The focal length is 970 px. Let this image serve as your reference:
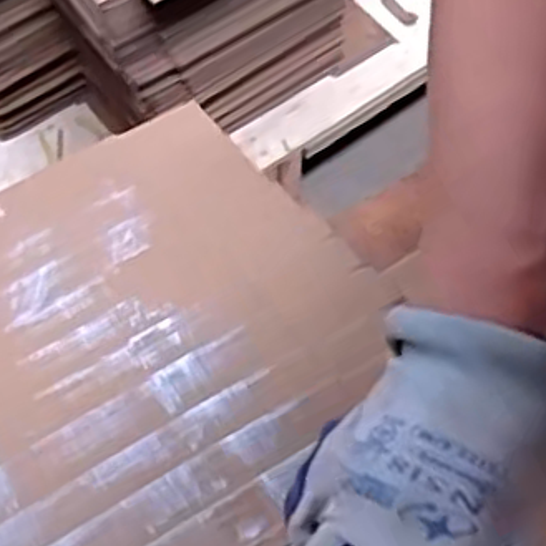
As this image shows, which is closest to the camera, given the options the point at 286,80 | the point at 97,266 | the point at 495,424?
the point at 495,424

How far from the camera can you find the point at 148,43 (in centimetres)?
115.6

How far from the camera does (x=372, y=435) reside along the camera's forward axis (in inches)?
13.46

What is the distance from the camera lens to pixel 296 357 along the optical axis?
52.1 cm

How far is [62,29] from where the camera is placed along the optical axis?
1.299 metres

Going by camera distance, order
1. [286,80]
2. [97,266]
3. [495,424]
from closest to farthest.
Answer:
[495,424]
[97,266]
[286,80]

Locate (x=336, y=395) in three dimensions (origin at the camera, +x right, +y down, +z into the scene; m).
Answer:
(0.032, 0.063, 0.505)

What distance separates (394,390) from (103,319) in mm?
239

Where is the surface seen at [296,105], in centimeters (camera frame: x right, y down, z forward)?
(3.4, -24.8, 143.8)

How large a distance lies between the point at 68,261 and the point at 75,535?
0.174 m

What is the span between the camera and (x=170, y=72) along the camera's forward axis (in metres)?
1.216

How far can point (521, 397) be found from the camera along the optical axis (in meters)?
0.339

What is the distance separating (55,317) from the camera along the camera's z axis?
55.2 centimetres

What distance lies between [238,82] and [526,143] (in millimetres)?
1004

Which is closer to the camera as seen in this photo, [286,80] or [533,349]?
[533,349]

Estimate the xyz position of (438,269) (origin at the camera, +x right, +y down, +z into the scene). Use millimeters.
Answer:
(63, -1, 375)

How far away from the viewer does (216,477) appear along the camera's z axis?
0.480m

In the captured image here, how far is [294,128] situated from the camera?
142.5cm

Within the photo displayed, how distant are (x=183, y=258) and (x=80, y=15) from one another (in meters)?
0.646

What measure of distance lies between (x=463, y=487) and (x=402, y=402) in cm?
3.9

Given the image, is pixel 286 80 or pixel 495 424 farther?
pixel 286 80

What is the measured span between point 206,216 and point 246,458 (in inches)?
6.47
